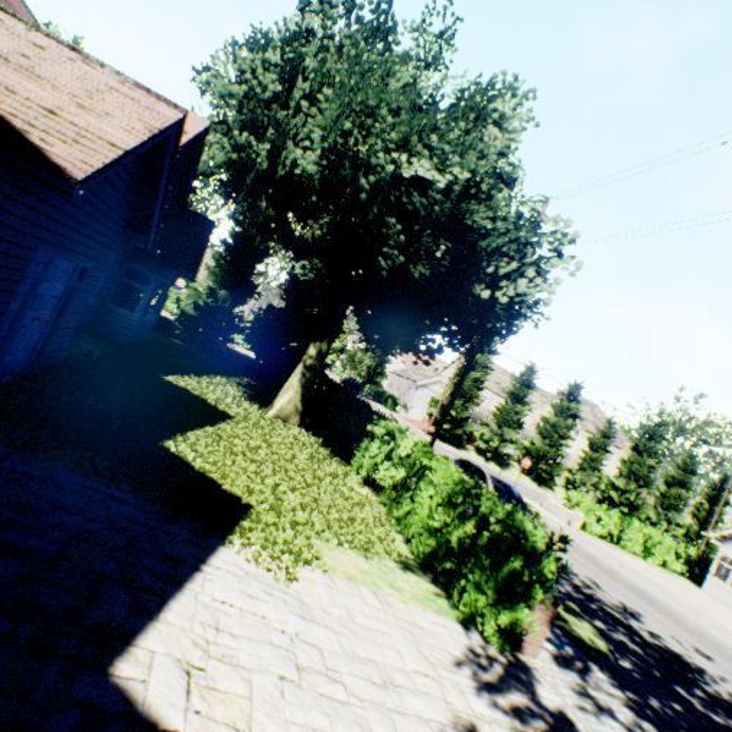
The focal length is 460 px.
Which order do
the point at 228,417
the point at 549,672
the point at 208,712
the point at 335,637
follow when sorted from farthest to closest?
the point at 228,417
the point at 549,672
the point at 335,637
the point at 208,712

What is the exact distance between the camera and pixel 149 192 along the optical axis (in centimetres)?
878

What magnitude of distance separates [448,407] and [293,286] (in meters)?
9.60

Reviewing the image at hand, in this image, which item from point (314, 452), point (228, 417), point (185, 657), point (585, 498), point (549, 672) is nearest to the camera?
point (185, 657)

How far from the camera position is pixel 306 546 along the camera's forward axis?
6.84 meters

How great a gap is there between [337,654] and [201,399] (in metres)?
9.09

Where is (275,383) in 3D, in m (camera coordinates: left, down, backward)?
(4.99, 0.86, -24.74)

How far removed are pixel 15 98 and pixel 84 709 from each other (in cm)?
663

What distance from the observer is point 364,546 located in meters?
8.03

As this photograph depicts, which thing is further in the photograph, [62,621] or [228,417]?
[228,417]

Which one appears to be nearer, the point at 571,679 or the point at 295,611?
the point at 295,611

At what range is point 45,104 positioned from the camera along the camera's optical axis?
18.3ft

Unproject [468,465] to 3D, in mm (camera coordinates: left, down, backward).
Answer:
(-3284, 3201, -15734)

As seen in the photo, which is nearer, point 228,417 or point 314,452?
point 228,417

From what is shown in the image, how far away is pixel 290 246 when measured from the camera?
15214 mm

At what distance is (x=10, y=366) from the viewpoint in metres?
7.22

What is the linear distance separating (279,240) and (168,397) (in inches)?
324

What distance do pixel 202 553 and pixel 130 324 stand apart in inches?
466

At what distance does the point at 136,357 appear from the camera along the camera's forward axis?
13.8m

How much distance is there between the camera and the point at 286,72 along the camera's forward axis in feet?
37.8

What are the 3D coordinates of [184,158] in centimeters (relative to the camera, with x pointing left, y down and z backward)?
(637, -729, -1521)

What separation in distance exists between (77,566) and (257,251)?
783 inches

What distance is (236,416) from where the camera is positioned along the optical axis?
12.6m
